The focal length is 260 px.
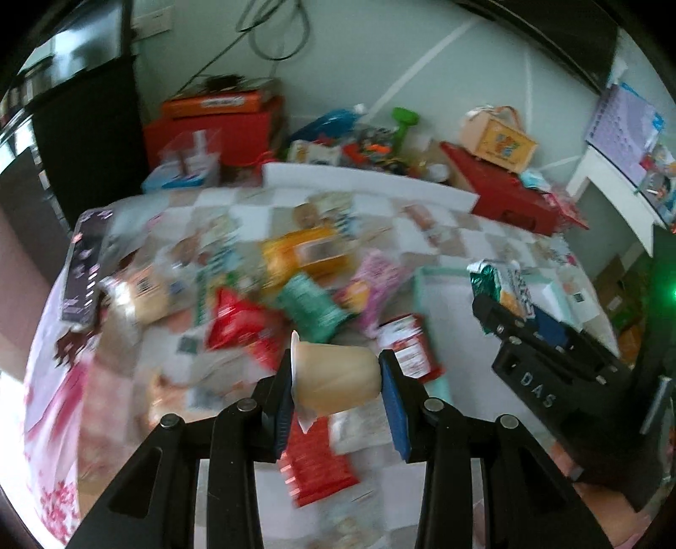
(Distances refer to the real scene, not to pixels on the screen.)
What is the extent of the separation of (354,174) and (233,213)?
209 millimetres

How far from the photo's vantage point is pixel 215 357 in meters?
0.23

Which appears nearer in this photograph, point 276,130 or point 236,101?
point 236,101

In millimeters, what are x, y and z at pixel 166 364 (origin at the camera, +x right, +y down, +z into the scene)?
(-170, 74, 211)

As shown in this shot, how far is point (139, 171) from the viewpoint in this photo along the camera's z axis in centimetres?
41.4

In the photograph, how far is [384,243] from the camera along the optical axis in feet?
1.16

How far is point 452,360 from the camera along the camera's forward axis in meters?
0.26

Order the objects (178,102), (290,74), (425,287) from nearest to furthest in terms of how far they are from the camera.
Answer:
(425,287), (178,102), (290,74)

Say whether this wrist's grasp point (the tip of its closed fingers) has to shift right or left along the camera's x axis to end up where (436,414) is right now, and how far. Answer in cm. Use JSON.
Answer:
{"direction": "right", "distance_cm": 3.2}

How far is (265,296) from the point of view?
10.52 inches

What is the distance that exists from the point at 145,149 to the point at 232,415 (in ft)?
2.08

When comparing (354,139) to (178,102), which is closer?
(178,102)

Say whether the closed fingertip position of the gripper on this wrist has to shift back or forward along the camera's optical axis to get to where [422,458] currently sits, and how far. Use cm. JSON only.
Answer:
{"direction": "back", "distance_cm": 6.7}

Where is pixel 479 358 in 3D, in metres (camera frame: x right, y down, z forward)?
(0.168, 0.080, 0.267)

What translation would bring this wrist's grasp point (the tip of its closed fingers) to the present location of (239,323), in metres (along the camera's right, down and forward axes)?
(-0.079, -0.008, 0.069)

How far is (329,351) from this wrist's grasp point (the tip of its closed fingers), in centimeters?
2.6

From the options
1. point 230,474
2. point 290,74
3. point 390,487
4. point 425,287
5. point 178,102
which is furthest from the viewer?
point 290,74

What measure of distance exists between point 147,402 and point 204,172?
0.40m

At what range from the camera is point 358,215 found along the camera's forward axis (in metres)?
0.37

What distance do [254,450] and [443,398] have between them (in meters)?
0.20

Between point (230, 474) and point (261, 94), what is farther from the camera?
point (261, 94)

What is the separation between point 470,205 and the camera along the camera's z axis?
0.45 metres

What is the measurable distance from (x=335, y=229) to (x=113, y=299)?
29.3 cm

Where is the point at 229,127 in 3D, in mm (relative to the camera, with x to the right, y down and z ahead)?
(-214, -327, 411)

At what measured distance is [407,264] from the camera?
1.119 ft

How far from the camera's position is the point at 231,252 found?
1.002 ft

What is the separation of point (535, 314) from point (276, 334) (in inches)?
8.47
